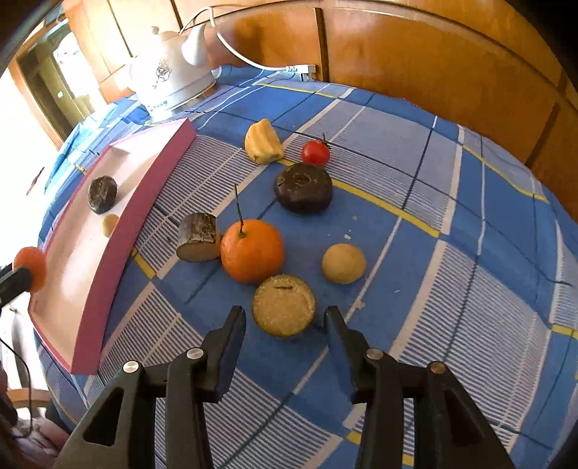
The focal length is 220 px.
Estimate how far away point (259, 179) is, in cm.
19.2
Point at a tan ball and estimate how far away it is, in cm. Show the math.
Location: (343, 262)
Edge pixels: (321, 263), (366, 263)
Span in pixels = 366 - 321 = 45 px
Physical span: about 2.8 cm
Distance = focal length * physical span / span in pixels = 220 * 2.8 / 45 = 13.7 cm
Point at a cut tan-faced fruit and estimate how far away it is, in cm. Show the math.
Location: (284, 305)
Edge pixels: (251, 305), (315, 305)
Span in pixels = 315 - 251 = 64 px
Physical span: about 3.4 cm
Distance = focal length * physical span / span in pixels = 220 * 3.4 / 64 = 11.7 cm
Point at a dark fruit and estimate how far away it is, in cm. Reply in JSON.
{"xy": [303, 187], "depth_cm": 15.5}
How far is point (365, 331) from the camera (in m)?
0.125
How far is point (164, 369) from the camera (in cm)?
6.8
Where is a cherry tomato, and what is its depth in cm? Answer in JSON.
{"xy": [315, 152], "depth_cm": 17.6}
